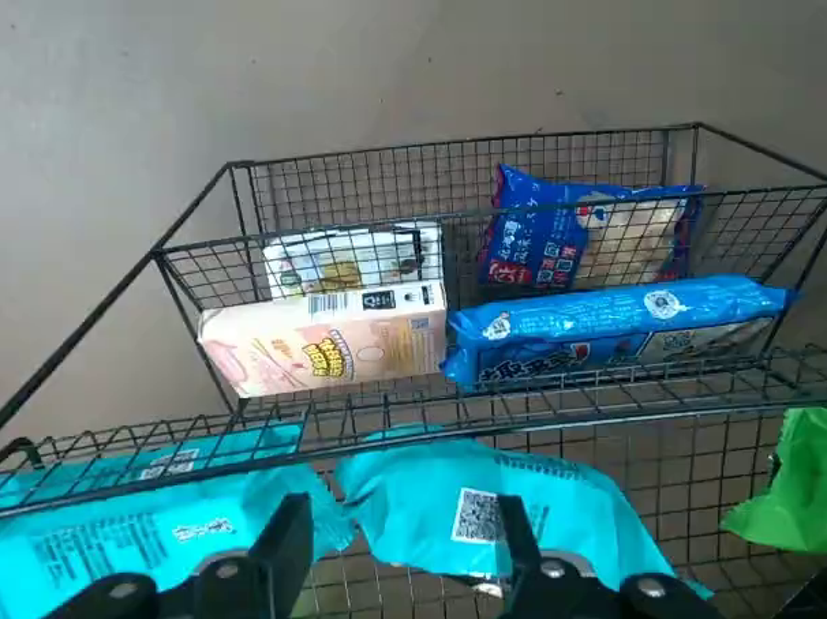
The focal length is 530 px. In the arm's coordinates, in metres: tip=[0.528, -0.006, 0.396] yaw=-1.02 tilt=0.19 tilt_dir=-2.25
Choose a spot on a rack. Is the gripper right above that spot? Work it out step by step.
Rack: at (466, 146)
Spot straight below the gripper: (406, 514)
Offset right in the image ≈ 0.062 m
Offset up in the image ≈ 0.118 m
Image right, in the arm's axes = (cos(yaw), sin(yaw)) = (cos(-1.02), sin(-1.02)) = (0.523, -0.852)
Image up, in the arm's axes = (-sin(yaw), cos(yaw)) = (0.852, 0.523)
Move = offset right · image right + offset up · image up = 0.062 · (0.523, -0.852) + 0.118 · (0.852, 0.523) = (0.133, 0.009) m
New position = tip + move = (0.528, -0.006) + (0.133, 0.009) = (0.661, 0.003) m
Distance to move = √(0.133² + 0.009²) = 0.133 m
Lined up (within 0.02 m)? 0.133 ≥ 0.02, so no
